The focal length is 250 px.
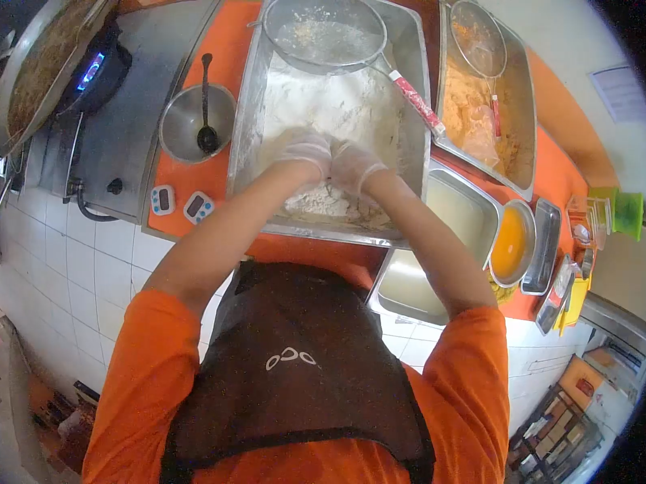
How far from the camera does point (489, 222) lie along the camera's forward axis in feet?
1.688

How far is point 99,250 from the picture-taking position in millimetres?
1255

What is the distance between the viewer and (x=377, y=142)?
0.513m

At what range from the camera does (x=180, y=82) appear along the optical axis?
44.0 centimetres

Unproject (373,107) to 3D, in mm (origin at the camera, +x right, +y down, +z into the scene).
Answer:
(121, -300, 491)

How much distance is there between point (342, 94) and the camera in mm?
476

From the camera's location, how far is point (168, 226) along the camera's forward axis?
0.476 metres

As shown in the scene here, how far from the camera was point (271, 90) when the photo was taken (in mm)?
443

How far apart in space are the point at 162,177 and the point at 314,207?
0.358 meters

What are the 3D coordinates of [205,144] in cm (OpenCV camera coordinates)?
(-24.4, -21.0, 45.5)

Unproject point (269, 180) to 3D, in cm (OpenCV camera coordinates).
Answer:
(-6.9, -8.0, 31.1)

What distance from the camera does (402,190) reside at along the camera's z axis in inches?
13.83

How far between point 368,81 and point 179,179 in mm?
484

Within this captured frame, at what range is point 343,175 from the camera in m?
0.398
